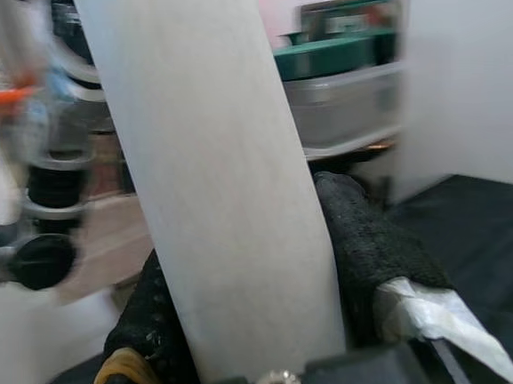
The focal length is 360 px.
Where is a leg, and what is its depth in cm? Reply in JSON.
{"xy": [212, 178], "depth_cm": 5.8}
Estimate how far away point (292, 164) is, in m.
0.063
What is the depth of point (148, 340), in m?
0.061
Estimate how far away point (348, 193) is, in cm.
7.5
